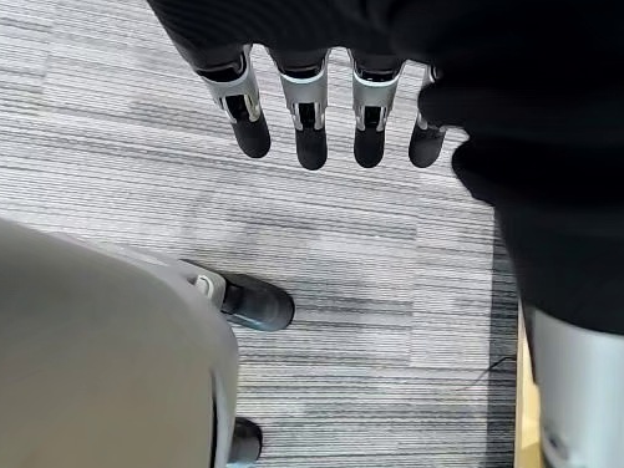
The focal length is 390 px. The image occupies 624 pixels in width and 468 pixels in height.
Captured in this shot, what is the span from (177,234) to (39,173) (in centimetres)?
18.2

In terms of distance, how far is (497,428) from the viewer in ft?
1.890

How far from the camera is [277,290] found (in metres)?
0.529

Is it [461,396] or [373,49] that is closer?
[373,49]

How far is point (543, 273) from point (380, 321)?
52.2 centimetres

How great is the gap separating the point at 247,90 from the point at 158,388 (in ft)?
0.383

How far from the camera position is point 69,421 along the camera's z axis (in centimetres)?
11.3

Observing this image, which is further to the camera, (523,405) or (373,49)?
(523,405)

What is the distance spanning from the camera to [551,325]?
0.206 feet

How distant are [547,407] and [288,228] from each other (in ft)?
1.599

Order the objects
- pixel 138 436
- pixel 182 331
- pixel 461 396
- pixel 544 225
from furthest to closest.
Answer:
1. pixel 461 396
2. pixel 182 331
3. pixel 138 436
4. pixel 544 225

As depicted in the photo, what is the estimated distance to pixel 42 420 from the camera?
0.106 metres

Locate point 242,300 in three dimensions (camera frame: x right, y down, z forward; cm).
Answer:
(-8.4, 8.1, 47.9)

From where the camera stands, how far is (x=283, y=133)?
0.560 metres

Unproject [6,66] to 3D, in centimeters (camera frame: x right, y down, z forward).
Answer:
(-38.4, -21.1, 51.9)

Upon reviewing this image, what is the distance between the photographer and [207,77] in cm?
13.2

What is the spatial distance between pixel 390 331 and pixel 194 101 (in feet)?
1.395

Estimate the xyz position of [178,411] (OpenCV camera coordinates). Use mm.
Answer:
(-54, 72, 161)

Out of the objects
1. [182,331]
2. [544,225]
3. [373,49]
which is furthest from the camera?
[182,331]

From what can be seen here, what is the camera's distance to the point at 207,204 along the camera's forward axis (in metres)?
0.537

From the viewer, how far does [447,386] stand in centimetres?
57.1

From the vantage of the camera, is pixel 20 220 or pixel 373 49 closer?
pixel 373 49

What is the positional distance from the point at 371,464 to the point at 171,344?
500 mm
